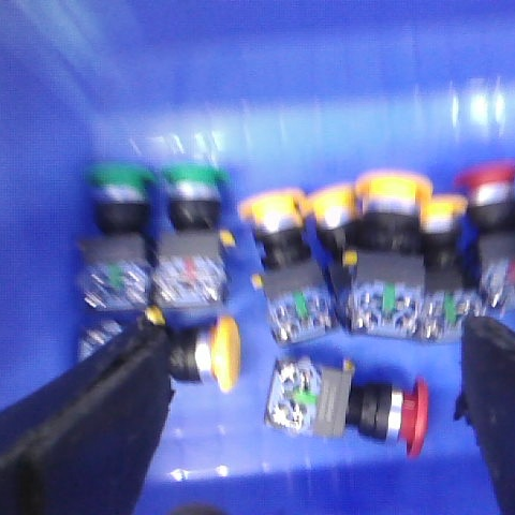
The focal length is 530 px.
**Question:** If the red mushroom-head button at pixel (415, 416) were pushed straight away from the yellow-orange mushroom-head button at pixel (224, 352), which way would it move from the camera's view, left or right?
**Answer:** right

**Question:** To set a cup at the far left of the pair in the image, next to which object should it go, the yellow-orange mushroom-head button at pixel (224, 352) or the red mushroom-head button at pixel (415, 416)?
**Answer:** the yellow-orange mushroom-head button

